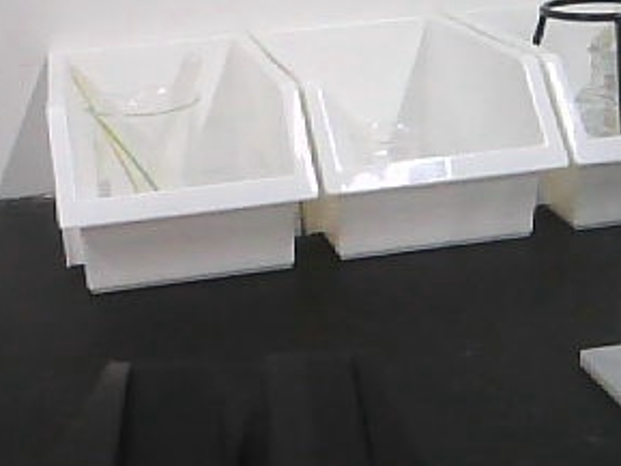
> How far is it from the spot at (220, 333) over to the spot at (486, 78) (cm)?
28.3
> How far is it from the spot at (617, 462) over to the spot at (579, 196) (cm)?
26.6
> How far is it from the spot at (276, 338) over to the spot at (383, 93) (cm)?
33.8
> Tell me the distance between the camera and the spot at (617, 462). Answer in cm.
46.8
